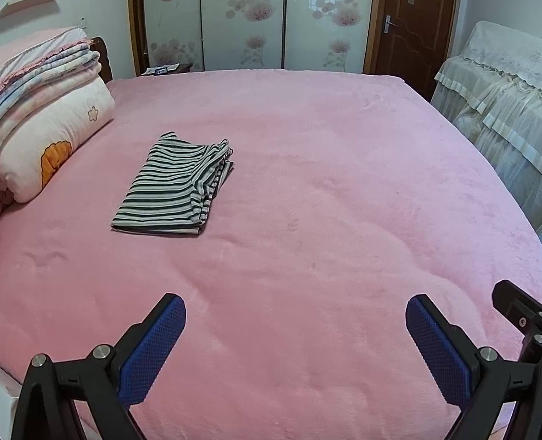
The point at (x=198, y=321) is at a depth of 37.9 cm.
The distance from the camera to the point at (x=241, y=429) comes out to 26.3 cm.
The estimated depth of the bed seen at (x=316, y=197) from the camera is 58.9 cm.
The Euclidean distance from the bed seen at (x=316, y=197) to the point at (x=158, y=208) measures 34.9 cm.
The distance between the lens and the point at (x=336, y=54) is 193.2 cm.
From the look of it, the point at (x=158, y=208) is 52.4 cm from the camera.
